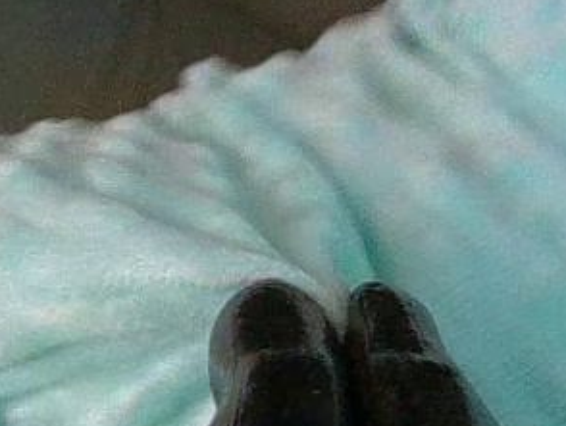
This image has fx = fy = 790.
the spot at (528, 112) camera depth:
0.159m
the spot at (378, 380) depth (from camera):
0.073m
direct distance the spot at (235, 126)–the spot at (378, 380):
0.095m
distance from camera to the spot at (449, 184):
0.147m
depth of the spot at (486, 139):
0.155m
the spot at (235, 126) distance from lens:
0.160m
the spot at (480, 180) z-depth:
0.148m
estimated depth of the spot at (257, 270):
0.117m
